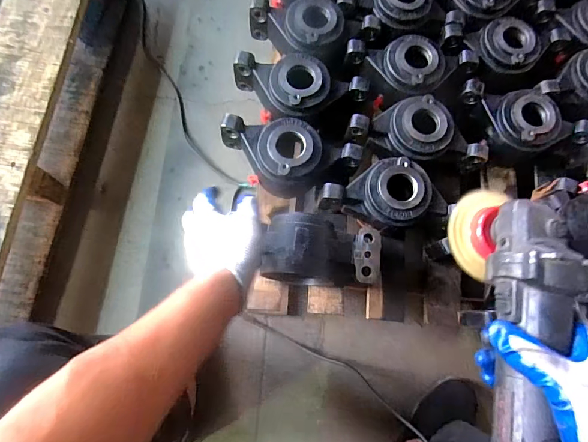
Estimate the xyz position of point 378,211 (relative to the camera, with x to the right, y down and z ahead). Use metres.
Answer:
(0.129, -0.015, 0.580)

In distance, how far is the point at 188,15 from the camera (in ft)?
2.865

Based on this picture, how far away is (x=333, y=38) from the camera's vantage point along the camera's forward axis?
2.118ft

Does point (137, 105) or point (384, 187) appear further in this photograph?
point (137, 105)

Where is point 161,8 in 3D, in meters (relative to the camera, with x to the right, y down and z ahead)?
(-0.305, -0.489, 0.874)

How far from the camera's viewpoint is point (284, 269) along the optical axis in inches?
21.04

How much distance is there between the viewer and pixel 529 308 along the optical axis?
1.092 ft

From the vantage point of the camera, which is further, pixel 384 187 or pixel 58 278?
pixel 58 278

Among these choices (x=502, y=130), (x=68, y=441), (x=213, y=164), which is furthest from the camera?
(x=213, y=164)

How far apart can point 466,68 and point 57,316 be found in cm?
85.6

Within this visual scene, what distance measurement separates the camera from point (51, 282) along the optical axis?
2.326 ft

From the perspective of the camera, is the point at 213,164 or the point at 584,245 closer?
the point at 584,245

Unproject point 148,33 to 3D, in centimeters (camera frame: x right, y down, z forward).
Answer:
(-32.7, -42.2, 85.6)

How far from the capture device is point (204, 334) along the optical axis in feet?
1.068

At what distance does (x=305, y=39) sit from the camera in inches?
25.26

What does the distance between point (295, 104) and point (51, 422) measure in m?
0.514

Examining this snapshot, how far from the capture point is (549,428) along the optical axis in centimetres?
30.9

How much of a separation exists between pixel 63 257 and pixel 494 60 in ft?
2.846

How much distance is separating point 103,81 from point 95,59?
0.166 ft

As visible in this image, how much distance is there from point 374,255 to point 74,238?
57.0 cm

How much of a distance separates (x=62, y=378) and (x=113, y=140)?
651 mm

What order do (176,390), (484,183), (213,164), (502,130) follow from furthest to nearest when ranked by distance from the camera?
1. (213,164)
2. (484,183)
3. (502,130)
4. (176,390)

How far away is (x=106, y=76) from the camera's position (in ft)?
2.623
